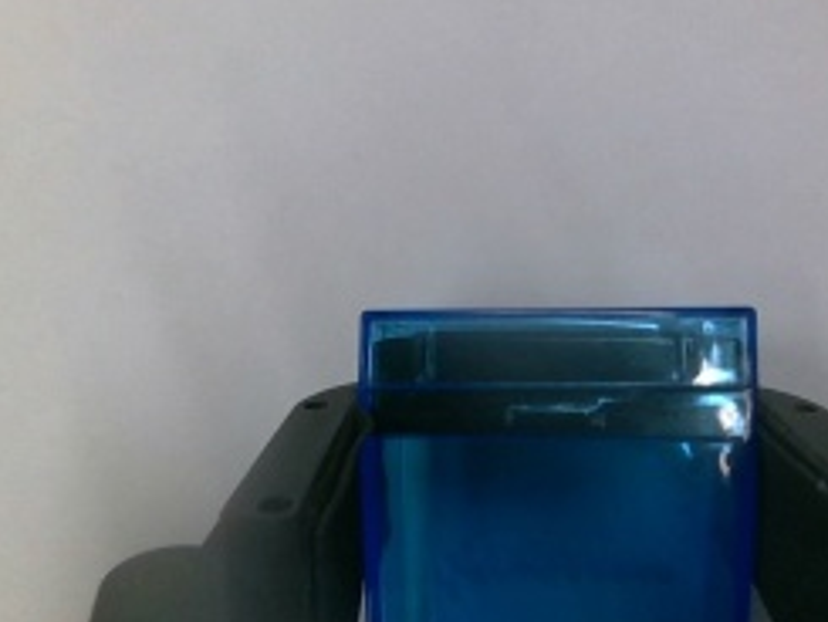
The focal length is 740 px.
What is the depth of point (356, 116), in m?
0.128
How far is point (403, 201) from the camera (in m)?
0.125
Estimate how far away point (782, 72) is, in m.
0.115
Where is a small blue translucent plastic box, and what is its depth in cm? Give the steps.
Location: (559, 451)
Opposite edges: (368, 543), (753, 539)
Size in pixels = √((753 − 368)² + (543 − 539)²) = 385 px
Real size ≈ 4.2 cm
Depth = focal length × real size ÷ size in pixels = 740 × 4.2 ÷ 385 = 8.1 cm
